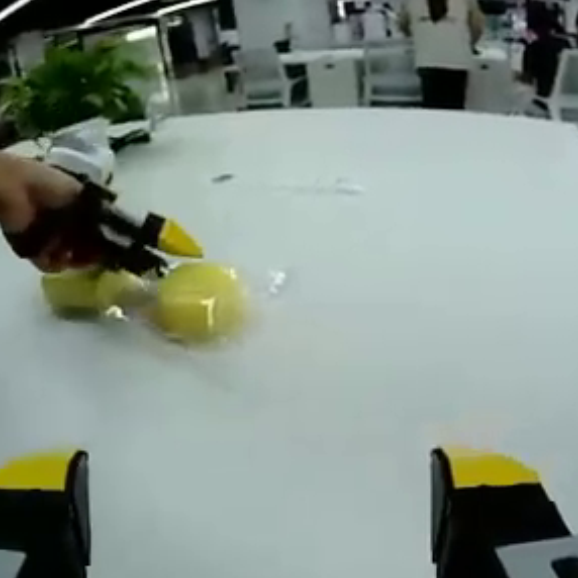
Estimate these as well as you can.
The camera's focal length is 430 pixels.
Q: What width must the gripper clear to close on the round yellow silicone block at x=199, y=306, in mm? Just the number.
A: 81
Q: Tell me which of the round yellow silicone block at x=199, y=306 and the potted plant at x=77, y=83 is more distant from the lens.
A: potted plant
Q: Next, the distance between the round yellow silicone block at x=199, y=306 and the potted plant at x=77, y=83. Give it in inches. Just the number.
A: 29.3
